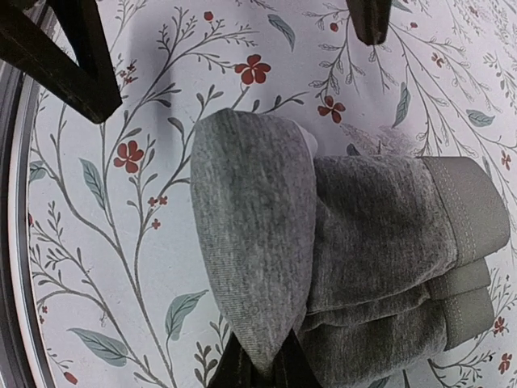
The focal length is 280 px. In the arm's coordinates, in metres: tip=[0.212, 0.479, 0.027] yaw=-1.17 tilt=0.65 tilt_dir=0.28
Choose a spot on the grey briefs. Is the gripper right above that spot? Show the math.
Grey briefs: pixel (355, 234)
Where the gripper would land: (263, 332)
Error right in the picture ≈ 0.036 m
Error up in the picture ≈ 0.037 m
Picture right, in the arm's axes = (cos(yaw), sin(yaw)) = (cos(-1.17), sin(-1.17)) = (0.390, -0.921)
Picture up, in the arm's axes = (-sin(yaw), cos(yaw)) = (0.921, 0.390)
Move = error right × picture right + error up × picture up = 0.036 × (0.390, -0.921) + 0.037 × (0.921, 0.390) = (0.048, -0.019) m
New position = tip + move = (0.212, 0.479) + (0.048, -0.019) = (0.260, 0.460) m
Length of the move = √(0.048² + (-0.019)²) = 0.052 m
Lined up (within 0.02 m)? 0.052 ≥ 0.02, so no
